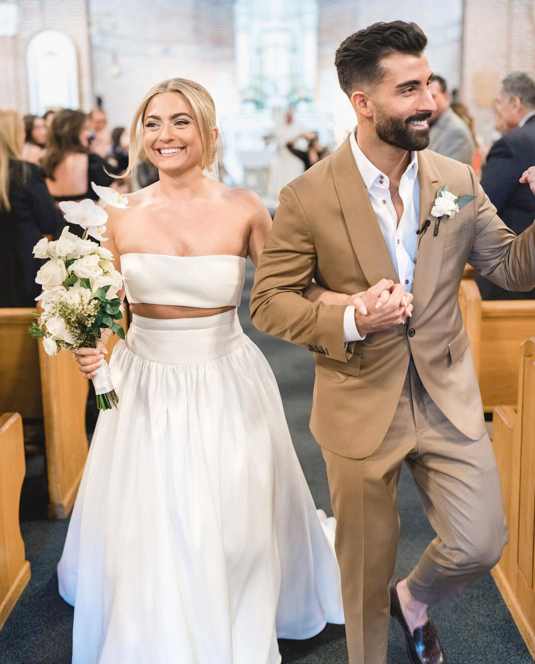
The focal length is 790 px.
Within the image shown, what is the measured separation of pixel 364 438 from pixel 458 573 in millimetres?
541

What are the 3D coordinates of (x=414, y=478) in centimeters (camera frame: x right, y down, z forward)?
(46, 46, 250)

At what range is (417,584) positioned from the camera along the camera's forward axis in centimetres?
260

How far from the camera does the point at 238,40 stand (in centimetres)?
2231

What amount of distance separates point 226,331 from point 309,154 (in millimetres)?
8879

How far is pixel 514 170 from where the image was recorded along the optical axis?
4344mm

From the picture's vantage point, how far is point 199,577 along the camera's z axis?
257cm

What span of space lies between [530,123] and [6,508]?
11.2 ft

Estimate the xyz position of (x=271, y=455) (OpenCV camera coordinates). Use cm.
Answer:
(1, 44, 280)

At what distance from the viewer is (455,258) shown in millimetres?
2346

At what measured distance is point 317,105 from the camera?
2222 cm

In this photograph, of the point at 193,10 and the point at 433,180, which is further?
the point at 193,10

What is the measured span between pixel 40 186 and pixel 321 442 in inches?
133

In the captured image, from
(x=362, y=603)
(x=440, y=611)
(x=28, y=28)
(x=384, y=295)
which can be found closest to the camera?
(x=384, y=295)

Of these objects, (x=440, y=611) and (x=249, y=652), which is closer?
(x=249, y=652)

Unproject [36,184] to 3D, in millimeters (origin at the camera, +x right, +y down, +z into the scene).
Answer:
(-1481, -948, 5082)

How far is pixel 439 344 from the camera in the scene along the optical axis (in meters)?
2.33

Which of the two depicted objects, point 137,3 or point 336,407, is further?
point 137,3

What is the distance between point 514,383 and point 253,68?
19.9 m

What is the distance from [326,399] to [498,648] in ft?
4.09

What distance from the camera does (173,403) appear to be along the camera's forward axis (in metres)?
2.73

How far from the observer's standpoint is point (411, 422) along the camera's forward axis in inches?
92.0

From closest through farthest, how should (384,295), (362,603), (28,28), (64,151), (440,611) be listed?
(384,295) < (362,603) < (440,611) < (64,151) < (28,28)
